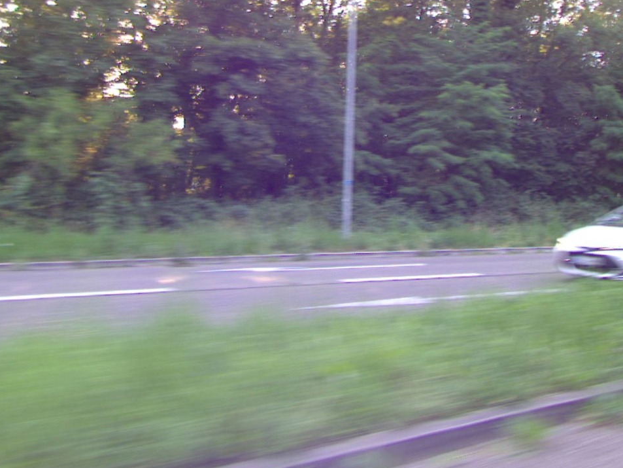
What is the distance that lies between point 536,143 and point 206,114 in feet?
49.6

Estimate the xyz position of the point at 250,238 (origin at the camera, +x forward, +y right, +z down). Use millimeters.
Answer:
(14540, -1389, 93)

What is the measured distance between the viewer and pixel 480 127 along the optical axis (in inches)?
931

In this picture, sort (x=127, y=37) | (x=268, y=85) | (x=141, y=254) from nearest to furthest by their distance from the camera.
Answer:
(x=141, y=254) → (x=127, y=37) → (x=268, y=85)

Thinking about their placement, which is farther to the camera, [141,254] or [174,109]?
[174,109]

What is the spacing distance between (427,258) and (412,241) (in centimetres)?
219

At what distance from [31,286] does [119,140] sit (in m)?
9.43

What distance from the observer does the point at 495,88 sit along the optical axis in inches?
898

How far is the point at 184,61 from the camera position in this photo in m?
20.1

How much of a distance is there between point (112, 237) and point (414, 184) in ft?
43.8

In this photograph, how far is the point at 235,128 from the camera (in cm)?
1967

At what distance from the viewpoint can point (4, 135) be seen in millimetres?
19606

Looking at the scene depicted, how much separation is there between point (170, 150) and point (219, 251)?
211 inches

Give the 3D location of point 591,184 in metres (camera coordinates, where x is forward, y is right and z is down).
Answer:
(29.48, 12.69, -2.15)

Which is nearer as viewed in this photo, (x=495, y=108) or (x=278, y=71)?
(x=278, y=71)

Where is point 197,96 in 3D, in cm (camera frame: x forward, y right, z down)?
(2179, -394, -454)

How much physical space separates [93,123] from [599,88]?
20.4 m

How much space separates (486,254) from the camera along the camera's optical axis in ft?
51.4

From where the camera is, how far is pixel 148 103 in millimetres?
18756

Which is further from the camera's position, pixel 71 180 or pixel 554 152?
pixel 554 152

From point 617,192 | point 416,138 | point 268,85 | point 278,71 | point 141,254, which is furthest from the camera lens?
point 617,192

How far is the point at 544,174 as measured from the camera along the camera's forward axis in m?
28.5

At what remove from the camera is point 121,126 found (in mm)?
19340
